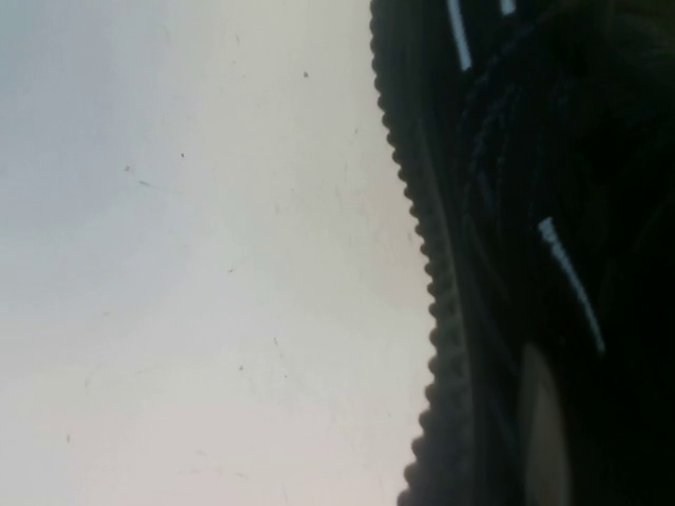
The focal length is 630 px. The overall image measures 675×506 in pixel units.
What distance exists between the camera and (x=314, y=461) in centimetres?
35.5

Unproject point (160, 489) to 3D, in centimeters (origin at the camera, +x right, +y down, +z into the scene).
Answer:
(-8.6, 11.8, 32.7)

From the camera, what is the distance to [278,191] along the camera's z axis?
38.2 centimetres

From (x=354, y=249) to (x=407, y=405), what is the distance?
0.099 m

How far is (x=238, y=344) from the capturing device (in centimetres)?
35.5

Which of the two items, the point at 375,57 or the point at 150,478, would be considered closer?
the point at 150,478

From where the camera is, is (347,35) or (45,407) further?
(347,35)

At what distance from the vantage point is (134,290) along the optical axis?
34.4 cm

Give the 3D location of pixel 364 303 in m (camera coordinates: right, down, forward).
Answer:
(0.022, 0.026, 0.385)

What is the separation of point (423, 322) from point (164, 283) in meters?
0.159

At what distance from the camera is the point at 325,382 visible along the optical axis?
14.45 inches

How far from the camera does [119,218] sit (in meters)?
0.349

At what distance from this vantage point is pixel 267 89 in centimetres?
39.3

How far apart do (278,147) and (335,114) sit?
0.046 metres

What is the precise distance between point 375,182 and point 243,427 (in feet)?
0.559

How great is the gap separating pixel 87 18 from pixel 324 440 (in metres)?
0.276

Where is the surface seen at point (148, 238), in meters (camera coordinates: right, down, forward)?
(-0.100, -0.012, 0.352)

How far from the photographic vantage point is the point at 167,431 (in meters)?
0.334

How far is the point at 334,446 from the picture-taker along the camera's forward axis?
36.1cm

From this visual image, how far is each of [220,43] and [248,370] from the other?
0.650 ft

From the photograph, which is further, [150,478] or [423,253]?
[423,253]
